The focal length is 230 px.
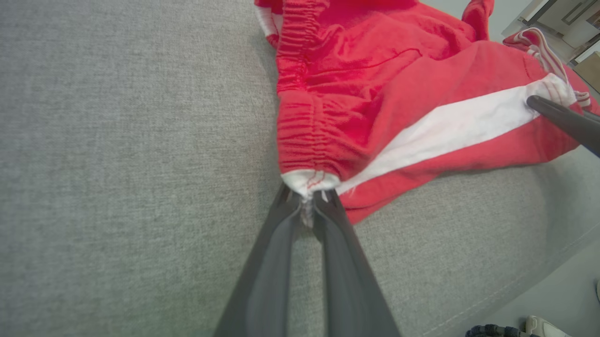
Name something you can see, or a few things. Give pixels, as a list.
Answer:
- garment (398, 93)

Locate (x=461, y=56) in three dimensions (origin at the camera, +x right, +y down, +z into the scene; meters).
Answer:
(0.131, -0.084, 0.180)

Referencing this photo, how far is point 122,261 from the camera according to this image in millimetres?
86

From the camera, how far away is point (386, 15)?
194mm

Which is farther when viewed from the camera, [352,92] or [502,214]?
[502,214]

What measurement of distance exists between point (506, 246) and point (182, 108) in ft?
0.774

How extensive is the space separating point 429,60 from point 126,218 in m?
0.199

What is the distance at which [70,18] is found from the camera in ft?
0.411

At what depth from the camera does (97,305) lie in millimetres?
79

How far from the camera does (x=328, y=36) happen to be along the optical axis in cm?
14.4

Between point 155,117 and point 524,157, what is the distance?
0.283 m

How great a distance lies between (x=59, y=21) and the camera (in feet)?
0.400

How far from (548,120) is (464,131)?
0.121 m

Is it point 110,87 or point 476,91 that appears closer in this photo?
point 110,87

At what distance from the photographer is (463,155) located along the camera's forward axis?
0.162m

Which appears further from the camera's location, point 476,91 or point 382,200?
point 476,91

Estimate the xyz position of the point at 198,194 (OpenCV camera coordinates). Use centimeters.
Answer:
(-4.6, 1.5, 10.4)

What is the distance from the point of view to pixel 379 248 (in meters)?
0.125
